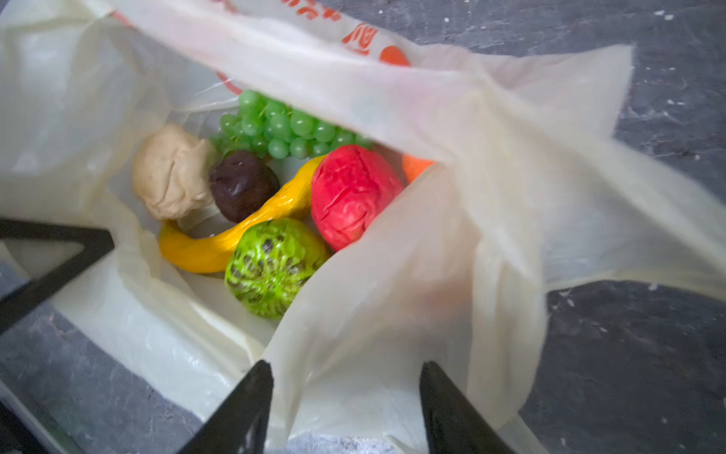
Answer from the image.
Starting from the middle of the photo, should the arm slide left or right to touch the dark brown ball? left
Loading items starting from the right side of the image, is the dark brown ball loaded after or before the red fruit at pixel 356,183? after
